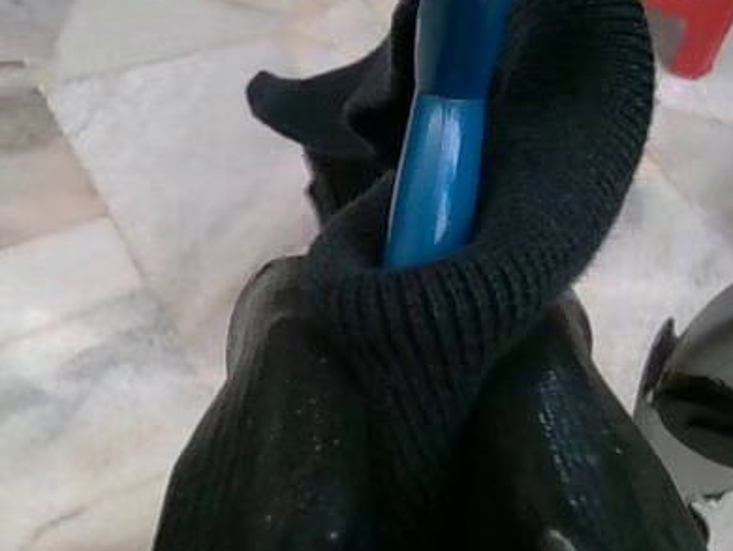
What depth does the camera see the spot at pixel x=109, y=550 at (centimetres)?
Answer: It's 78.4 centimetres away.
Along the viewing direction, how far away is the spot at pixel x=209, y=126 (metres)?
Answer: The camera is 0.995 metres from the spot at pixel x=209, y=126.
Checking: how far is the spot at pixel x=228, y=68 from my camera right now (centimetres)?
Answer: Estimated at 103.5 centimetres.
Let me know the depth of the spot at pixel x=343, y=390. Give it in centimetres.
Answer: Around 6.4 centimetres.
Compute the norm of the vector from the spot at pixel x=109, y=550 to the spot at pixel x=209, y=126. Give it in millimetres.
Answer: It's about 528 millimetres.
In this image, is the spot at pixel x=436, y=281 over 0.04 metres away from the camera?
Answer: Yes.
